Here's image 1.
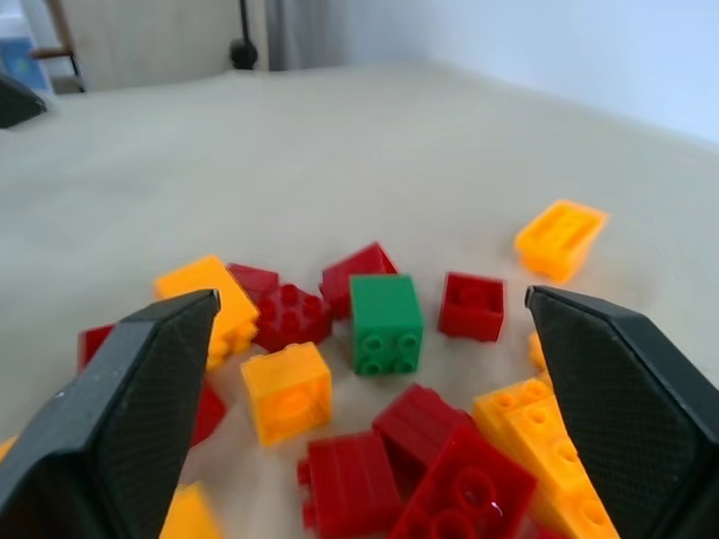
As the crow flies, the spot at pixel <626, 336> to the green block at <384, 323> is 13.7 cm.
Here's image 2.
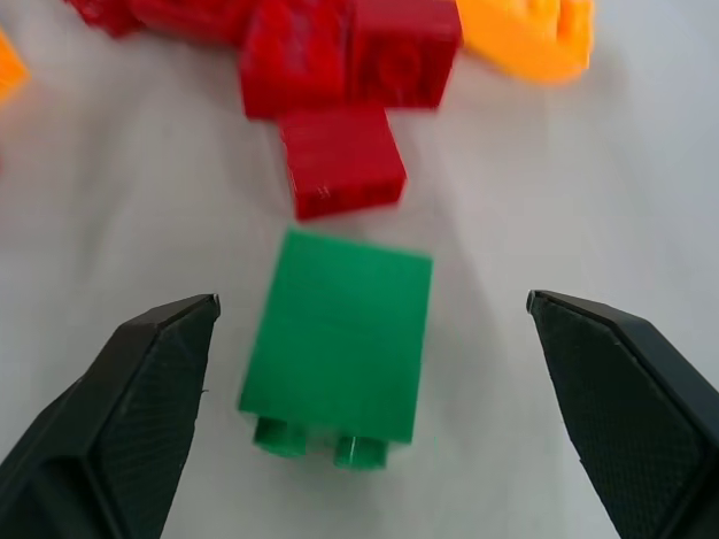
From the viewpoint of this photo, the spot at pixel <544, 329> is 9.7 cm away.
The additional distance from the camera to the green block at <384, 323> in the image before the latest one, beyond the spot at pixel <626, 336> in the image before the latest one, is 13.3 cm.
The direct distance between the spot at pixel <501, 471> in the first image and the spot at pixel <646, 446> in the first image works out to 10.0 cm.
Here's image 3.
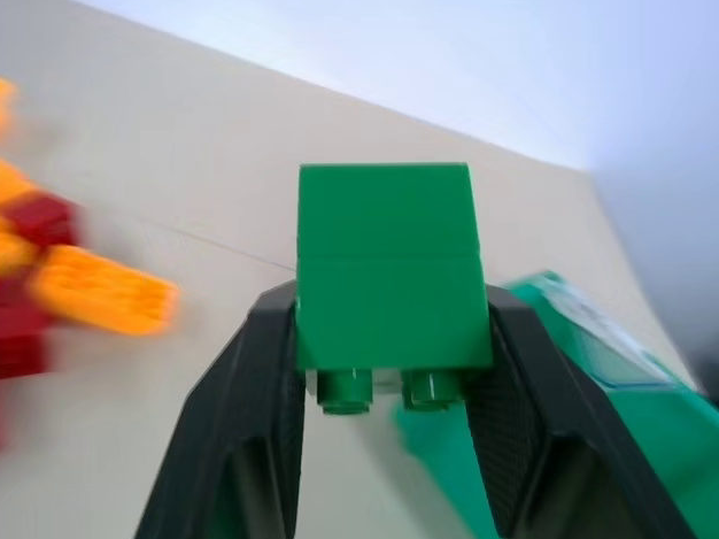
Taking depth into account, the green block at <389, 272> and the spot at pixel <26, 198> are 25.2 cm apart.
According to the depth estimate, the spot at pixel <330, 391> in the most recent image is 7.4 cm from the camera.
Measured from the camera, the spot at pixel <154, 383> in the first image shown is 6.8 cm away.
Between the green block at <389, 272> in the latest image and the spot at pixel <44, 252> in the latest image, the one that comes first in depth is the green block at <389, 272> in the latest image.
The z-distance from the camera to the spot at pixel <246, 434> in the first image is 19.1 cm.
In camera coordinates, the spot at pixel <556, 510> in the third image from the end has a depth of 14.6 cm.
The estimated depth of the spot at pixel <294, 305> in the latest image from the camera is 7.8 cm.
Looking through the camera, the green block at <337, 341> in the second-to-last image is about 10.1 cm away.
